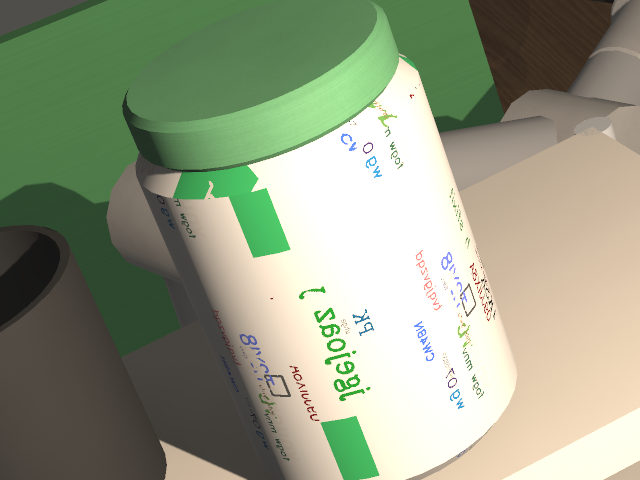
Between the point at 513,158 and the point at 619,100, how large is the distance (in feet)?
0.29

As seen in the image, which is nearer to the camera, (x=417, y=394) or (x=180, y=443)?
(x=417, y=394)

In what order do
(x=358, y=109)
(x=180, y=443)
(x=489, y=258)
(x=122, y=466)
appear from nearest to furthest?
(x=358, y=109), (x=122, y=466), (x=180, y=443), (x=489, y=258)

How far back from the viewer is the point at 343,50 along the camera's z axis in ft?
1.49

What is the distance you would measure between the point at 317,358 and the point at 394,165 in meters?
0.06

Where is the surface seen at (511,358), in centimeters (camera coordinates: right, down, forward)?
(5.6, 3.4, 51.3)

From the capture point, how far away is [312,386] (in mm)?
476

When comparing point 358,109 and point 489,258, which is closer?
point 358,109

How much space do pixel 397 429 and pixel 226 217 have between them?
0.258 ft

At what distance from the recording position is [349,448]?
485 mm

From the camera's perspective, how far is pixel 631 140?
1.06 meters

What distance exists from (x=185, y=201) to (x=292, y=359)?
5.3cm

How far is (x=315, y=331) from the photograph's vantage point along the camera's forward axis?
1.531 ft

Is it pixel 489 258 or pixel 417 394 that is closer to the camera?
pixel 417 394

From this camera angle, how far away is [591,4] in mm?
4013

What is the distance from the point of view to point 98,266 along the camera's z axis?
1.52 m

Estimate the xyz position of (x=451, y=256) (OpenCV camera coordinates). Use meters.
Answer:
(0.036, 0.004, 0.479)

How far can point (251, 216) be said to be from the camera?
1.480 feet

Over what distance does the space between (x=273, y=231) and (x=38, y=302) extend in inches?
3.14

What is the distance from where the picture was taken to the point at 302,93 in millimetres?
442

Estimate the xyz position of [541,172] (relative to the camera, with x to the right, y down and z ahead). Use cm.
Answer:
(7.9, -2.4, 63.1)

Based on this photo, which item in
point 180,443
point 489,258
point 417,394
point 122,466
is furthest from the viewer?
point 489,258

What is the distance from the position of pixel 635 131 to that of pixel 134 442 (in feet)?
1.98
